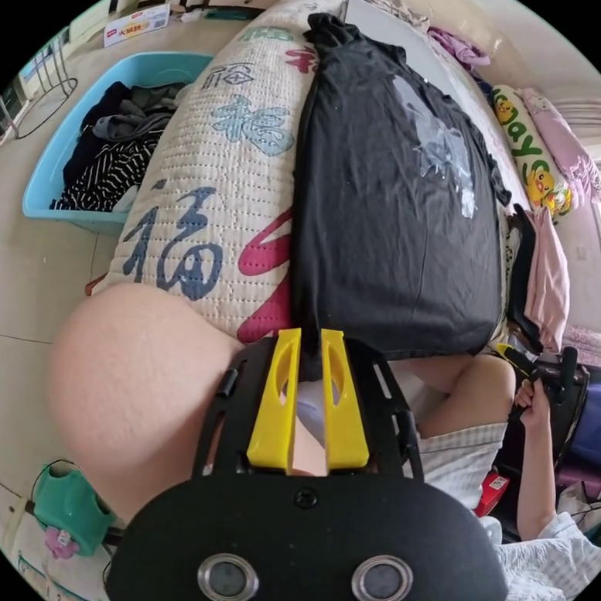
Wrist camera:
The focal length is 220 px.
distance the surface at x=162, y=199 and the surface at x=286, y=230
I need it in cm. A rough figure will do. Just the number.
11
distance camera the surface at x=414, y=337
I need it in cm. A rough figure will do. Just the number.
27
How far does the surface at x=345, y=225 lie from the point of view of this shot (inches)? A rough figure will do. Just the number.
8
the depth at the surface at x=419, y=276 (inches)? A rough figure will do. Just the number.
10
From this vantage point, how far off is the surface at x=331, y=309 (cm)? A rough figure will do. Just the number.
20
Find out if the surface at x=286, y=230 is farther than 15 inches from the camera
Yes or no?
No.
